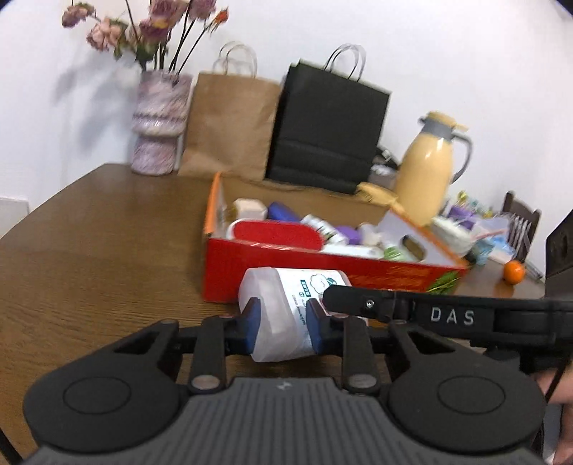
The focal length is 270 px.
(1) What is the distance between the camera and pixel (220, 36) (m)?
Solution: 0.515 metres
(2) Which one is farther, camera-wise: pixel (284, 116) or pixel (226, 215)?
Solution: pixel (284, 116)
(3) How much farther from the camera is pixel (290, 246) than pixel (348, 291) (m)?
Solution: 0.185 metres
(4) Depth reading at pixel (183, 103) (m)?
Solution: 0.512 metres
(5) Distance of pixel (355, 300) from the lens (m)?
Solution: 0.133 metres
(6) I'm wondering how far pixel (183, 103) is from pixel (348, 291). Answer in m.
Solution: 0.562 metres
